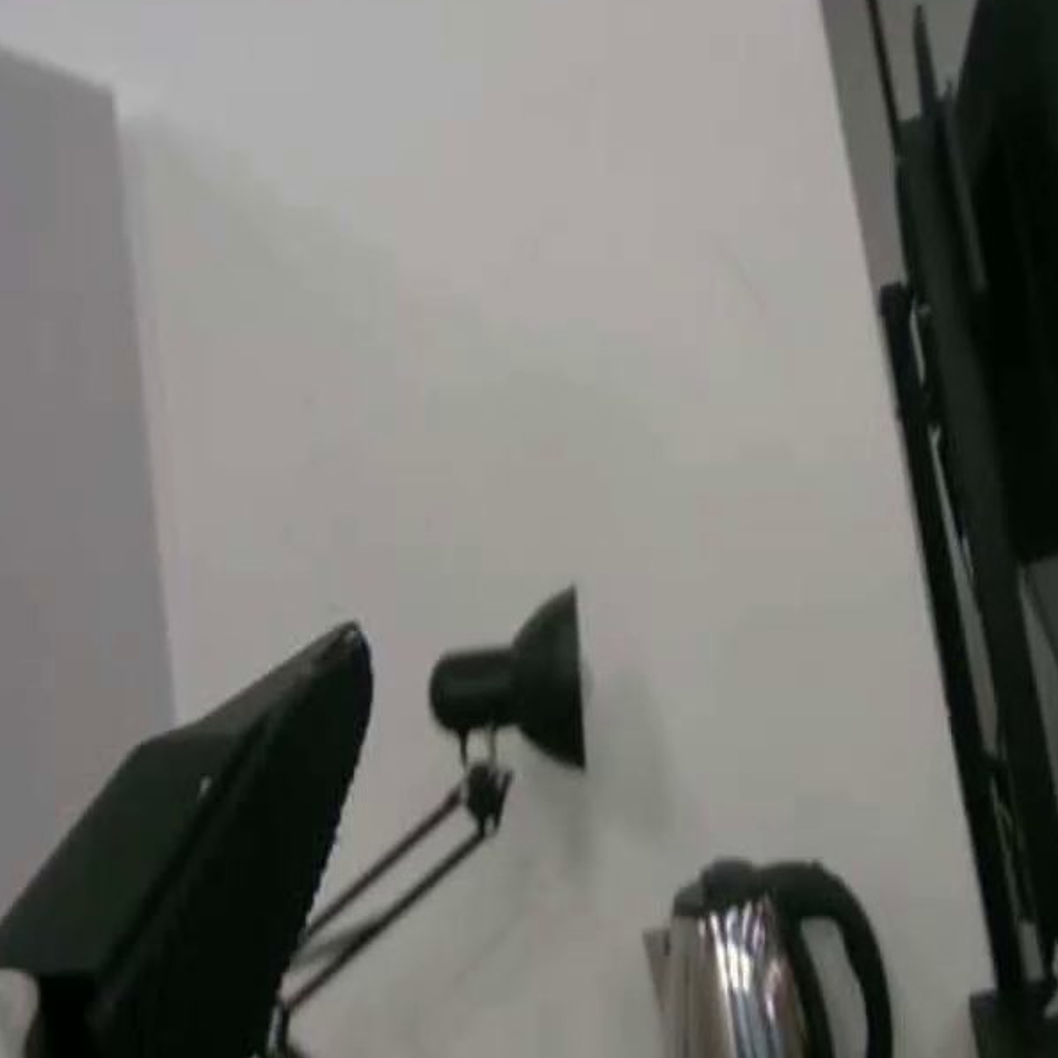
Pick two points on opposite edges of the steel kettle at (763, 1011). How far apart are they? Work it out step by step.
Actual size ≈ 19.8 cm
Edges: (664, 1019), (887, 1001)
Size in pixels = √((887 - 664)² + (1019 - 1001)²) = 224 px
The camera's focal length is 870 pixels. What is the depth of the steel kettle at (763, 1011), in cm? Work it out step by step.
Distance from the camera = focal length × actual size / size in pixels = 870 × 19.8 / 224 = 76.9 cm
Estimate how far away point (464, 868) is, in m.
0.912
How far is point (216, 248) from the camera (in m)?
1.010
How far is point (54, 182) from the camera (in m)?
0.942
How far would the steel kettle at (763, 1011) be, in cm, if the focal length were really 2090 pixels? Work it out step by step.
Distance from the camera = focal length × actual size / size in pixels = 2090 × 19.8 / 224 = 184.7 cm
